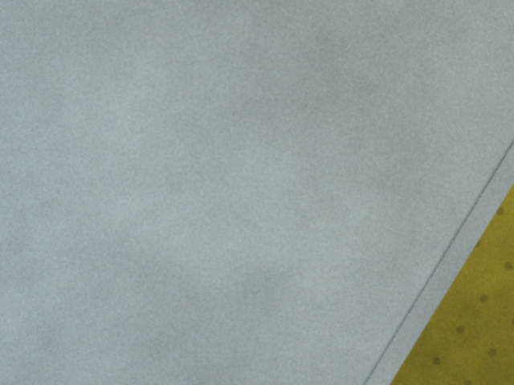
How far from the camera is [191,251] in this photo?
0.776ft

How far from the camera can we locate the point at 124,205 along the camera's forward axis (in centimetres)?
23.6

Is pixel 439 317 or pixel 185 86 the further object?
pixel 439 317

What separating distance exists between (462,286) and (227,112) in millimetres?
632

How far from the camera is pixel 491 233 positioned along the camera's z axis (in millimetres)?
814

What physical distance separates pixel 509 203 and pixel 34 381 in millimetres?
656

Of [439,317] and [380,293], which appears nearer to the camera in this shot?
[380,293]

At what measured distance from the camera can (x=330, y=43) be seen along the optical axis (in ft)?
0.764

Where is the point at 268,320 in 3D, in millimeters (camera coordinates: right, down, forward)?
(3, 37, 238)

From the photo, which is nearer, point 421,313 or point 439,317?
point 421,313

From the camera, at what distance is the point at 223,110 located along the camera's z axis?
0.234 m

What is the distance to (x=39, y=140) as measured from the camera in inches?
9.24

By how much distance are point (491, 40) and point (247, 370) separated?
11.9 centimetres

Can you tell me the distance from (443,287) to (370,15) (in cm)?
8.1

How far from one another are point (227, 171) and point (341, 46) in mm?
48

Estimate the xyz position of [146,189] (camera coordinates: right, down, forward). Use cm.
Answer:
(-3.2, -0.1, 23.6)

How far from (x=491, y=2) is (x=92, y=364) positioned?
0.511 ft

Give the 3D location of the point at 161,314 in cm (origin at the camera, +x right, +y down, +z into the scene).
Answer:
(-2.8, 3.6, 23.8)

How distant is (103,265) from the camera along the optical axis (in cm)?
23.7

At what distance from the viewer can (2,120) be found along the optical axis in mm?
235

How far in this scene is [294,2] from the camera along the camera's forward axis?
0.762ft
